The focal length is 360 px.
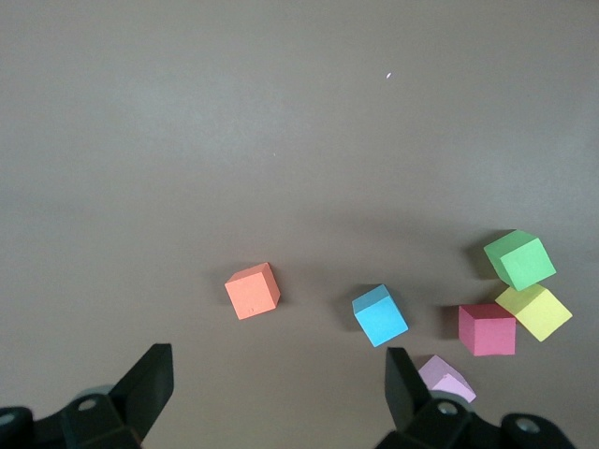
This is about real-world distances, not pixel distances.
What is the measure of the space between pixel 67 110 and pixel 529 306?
0.759 metres

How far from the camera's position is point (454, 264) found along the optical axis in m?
0.582

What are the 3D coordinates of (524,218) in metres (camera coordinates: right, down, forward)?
(0.350, -0.016, 0.566)

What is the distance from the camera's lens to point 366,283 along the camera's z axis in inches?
23.32

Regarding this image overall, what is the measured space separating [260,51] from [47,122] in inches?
13.95

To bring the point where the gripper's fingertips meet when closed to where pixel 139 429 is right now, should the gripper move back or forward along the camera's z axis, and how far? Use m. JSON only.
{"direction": "back", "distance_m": 0.044}

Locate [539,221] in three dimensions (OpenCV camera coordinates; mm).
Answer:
(373, -12, 566)

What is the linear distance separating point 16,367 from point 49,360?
0.062m

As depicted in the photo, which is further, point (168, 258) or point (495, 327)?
point (168, 258)

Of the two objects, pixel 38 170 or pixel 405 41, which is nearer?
pixel 405 41

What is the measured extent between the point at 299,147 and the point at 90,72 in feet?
1.122

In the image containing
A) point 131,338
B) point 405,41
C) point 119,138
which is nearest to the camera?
point 405,41

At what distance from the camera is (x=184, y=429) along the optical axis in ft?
2.123

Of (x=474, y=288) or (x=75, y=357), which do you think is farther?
(x=75, y=357)

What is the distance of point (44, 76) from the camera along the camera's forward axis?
55.5 cm

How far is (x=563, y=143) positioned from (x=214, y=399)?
0.706 meters

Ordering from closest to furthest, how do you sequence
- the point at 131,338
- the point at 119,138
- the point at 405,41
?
the point at 405,41
the point at 119,138
the point at 131,338

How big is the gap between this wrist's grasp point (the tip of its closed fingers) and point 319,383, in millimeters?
504

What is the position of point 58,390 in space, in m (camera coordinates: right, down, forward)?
(-0.436, 0.290, 0.643)

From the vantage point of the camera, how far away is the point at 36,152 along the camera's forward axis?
0.575m

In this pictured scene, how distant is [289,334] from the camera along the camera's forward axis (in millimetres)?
611

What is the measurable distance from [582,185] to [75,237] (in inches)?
32.03

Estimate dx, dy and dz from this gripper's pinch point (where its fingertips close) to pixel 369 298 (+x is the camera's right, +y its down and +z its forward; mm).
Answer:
(115, 47, 402)

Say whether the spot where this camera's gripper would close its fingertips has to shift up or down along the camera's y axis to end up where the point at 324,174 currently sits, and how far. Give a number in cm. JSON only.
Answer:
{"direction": "up", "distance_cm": 14.7}

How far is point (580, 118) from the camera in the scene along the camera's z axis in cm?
53.9

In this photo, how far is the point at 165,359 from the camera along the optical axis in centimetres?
14.4

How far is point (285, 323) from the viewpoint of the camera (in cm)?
60.8
